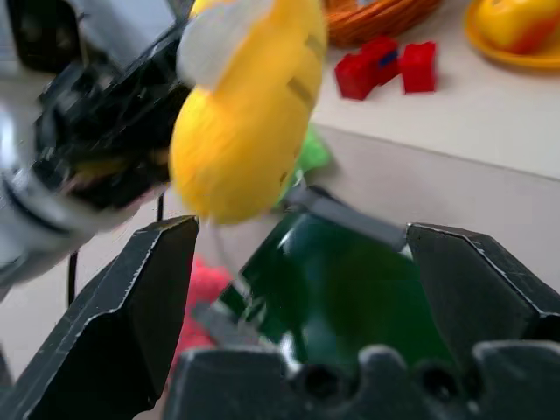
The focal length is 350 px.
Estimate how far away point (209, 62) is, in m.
0.10
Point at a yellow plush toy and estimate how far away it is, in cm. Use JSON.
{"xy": [251, 54], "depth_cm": 10.5}
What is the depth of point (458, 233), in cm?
7.9
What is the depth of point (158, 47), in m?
0.12
